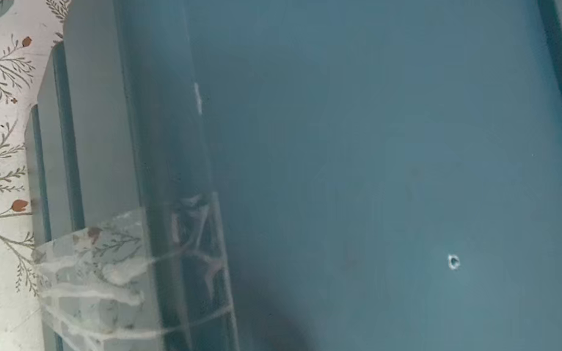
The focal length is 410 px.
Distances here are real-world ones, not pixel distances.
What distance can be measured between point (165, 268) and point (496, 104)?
0.434ft

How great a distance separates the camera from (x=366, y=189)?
0.126 m

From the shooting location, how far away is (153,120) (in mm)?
87

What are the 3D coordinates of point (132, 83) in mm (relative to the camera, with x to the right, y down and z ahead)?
(-33, -20, 88)

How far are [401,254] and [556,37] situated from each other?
115mm

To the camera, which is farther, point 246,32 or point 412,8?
point 412,8

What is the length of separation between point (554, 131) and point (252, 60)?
0.128m

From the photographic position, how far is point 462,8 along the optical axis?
16.7cm

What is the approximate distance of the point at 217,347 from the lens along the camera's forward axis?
0.085 meters

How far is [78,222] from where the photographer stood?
5.35 inches

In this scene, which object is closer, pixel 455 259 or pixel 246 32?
pixel 246 32

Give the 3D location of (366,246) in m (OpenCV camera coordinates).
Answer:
(0.020, 0.018, 0.122)

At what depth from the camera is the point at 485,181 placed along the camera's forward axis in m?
0.159

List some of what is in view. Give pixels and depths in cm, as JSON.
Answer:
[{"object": "lid", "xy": [376, 160], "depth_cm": 13.0}]

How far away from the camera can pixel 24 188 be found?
9.90 inches

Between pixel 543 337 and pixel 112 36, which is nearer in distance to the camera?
pixel 112 36

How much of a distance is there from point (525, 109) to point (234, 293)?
5.26 inches

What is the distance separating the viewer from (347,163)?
0.404 ft
